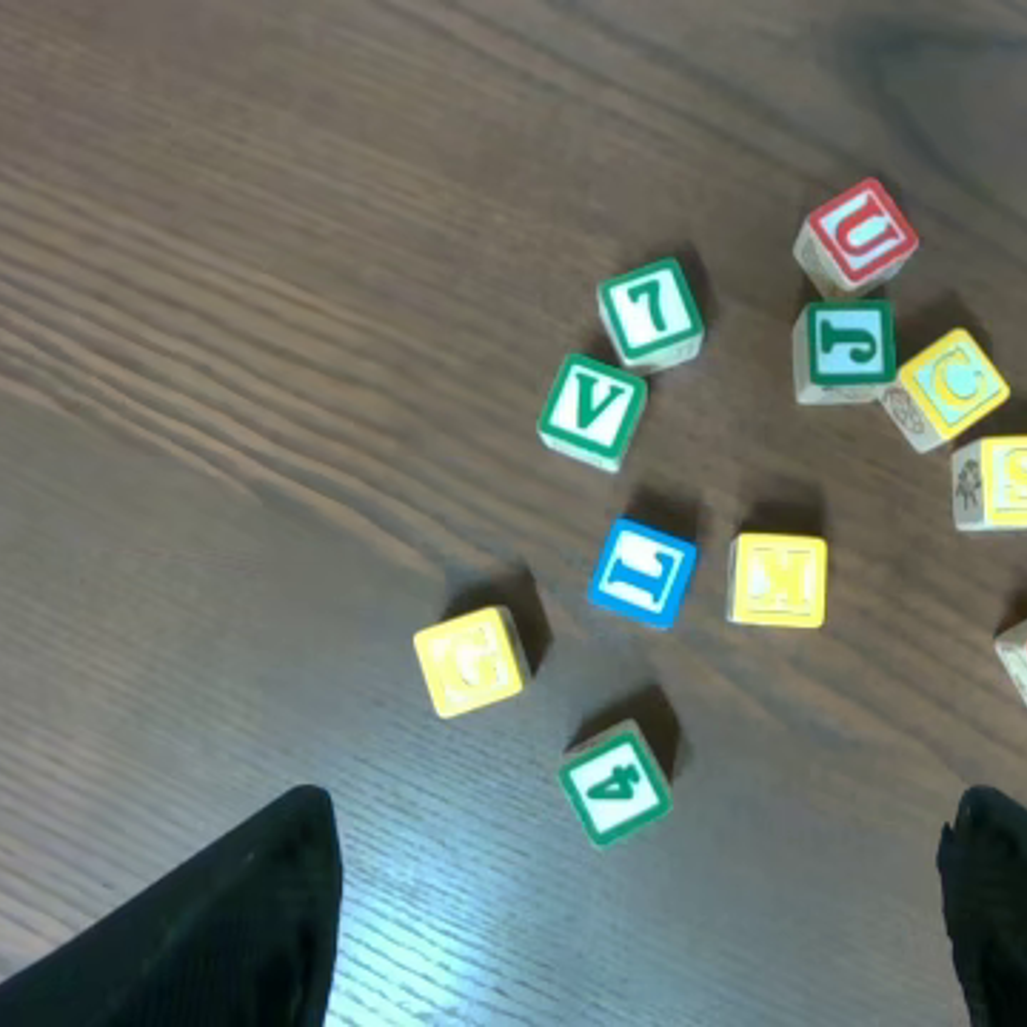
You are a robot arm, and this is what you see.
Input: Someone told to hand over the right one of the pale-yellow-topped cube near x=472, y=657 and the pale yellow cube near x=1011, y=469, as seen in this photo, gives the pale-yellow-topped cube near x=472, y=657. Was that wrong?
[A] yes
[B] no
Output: A
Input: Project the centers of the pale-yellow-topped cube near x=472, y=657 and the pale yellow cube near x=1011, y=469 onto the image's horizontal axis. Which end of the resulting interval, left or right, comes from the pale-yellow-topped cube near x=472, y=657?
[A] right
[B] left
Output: B
